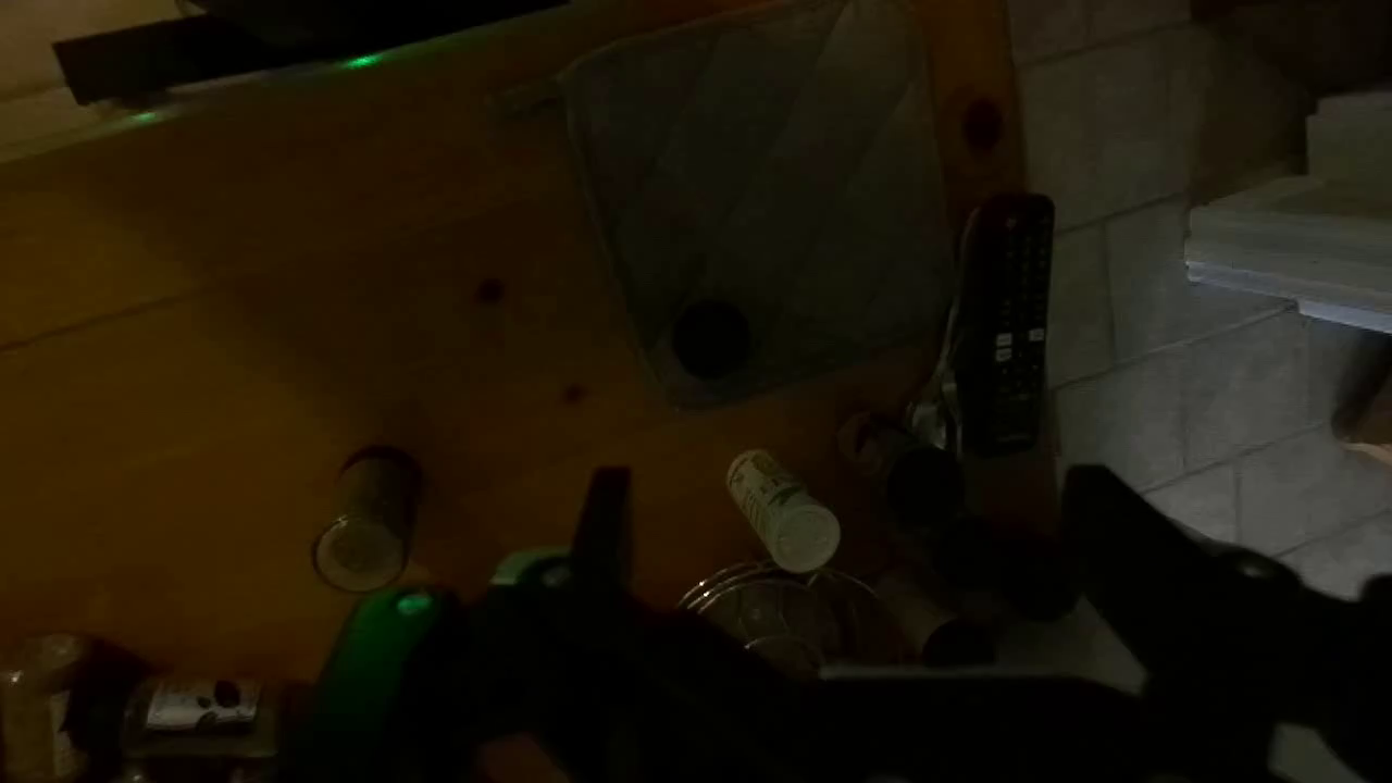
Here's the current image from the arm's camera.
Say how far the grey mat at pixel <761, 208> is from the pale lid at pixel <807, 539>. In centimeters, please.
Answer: 19.3 centimeters
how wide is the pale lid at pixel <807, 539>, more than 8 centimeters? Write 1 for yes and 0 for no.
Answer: 0
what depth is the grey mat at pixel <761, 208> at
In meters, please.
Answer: 0.466 meters
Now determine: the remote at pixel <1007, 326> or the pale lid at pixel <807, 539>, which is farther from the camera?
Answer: the remote
